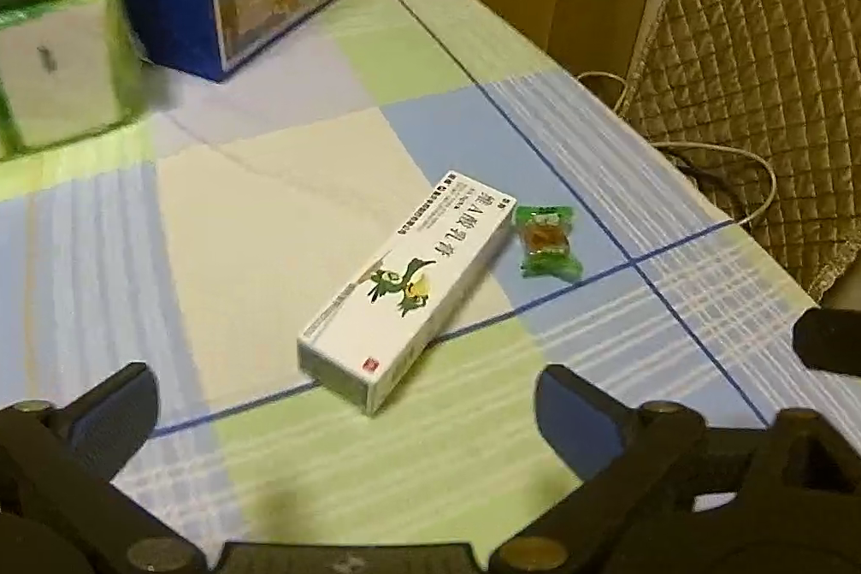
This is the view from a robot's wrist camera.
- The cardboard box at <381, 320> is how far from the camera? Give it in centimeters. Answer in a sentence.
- In this image, the depth of the cardboard box at <381, 320> is roughly 25.6 cm.
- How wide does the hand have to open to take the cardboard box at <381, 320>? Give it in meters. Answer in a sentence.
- The cardboard box at <381, 320> has a width of 0.041 m.
